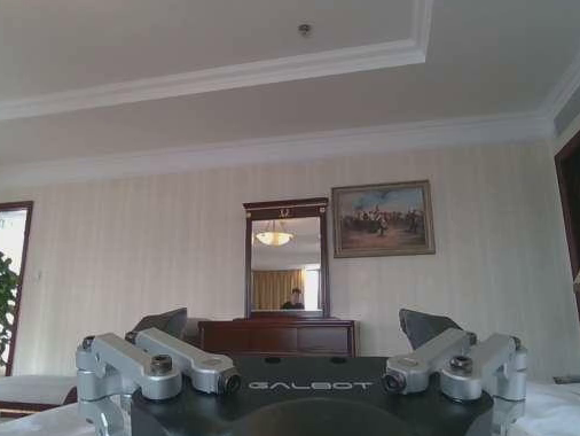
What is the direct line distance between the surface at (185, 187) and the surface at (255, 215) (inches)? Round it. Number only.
31
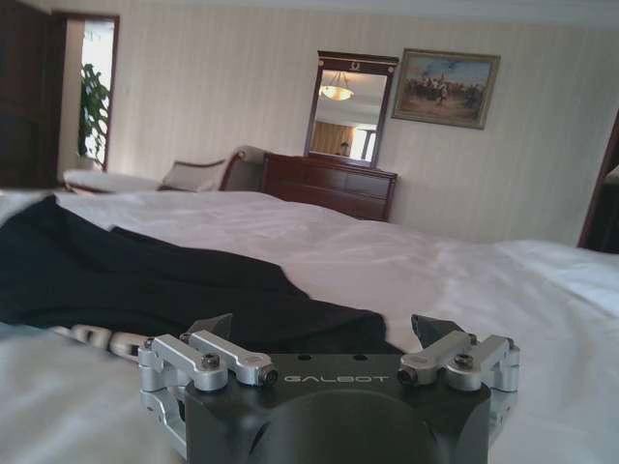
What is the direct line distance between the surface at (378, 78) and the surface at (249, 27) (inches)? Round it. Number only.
56
